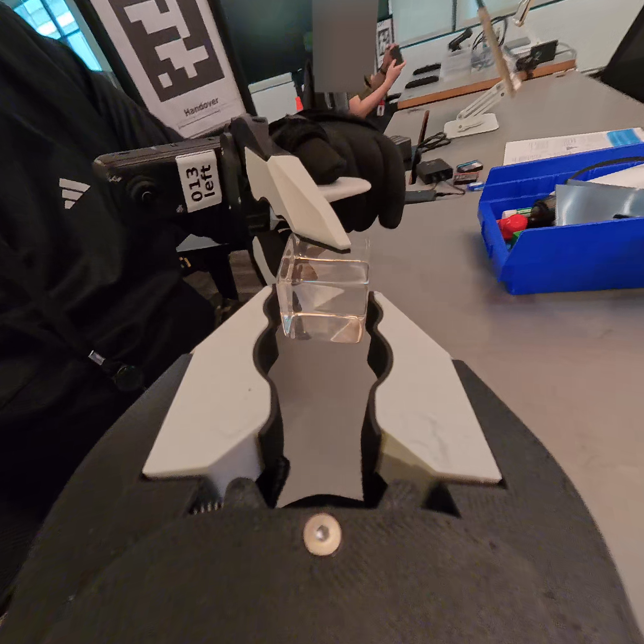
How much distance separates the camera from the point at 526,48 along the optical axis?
178.5 centimetres

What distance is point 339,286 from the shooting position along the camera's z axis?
122mm

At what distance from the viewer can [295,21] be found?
2.966 meters

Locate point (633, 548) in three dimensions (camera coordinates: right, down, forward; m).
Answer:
(0.214, 0.156, 0.212)

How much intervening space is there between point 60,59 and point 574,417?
2.083 ft

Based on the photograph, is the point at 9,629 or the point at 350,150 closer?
the point at 9,629

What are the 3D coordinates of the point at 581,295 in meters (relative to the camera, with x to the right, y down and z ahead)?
(0.327, -0.033, 0.389)

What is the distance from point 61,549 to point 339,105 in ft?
7.138

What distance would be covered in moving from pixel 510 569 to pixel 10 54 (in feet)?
1.692

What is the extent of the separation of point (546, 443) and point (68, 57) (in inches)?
24.56

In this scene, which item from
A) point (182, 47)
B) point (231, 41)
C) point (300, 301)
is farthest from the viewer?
point (231, 41)

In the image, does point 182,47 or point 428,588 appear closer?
point 428,588

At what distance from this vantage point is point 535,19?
11.371ft

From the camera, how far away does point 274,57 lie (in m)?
3.171

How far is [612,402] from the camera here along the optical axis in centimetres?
28.5

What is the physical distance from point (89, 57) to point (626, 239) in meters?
5.987

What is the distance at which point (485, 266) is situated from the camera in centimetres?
47.7

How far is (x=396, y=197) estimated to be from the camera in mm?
215

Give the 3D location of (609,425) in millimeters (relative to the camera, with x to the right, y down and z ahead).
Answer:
(254, 91, 272)

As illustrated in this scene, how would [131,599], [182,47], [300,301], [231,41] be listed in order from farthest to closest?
[231,41] → [182,47] → [300,301] → [131,599]

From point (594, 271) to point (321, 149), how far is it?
14.58 inches

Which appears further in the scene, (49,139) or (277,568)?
(49,139)

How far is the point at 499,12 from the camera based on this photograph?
3605mm
